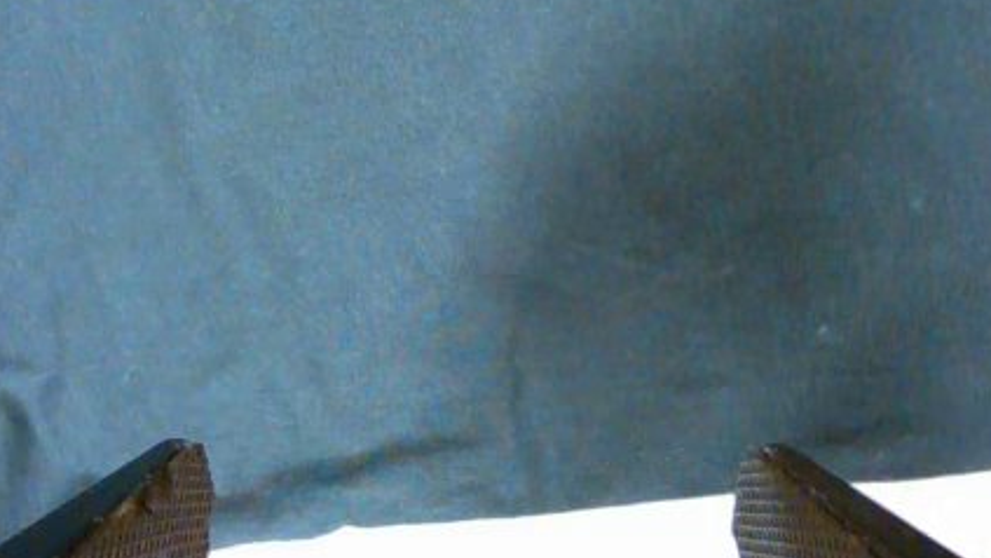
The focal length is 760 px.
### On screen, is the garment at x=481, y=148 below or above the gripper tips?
above

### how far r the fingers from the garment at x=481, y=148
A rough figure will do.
11 centimetres

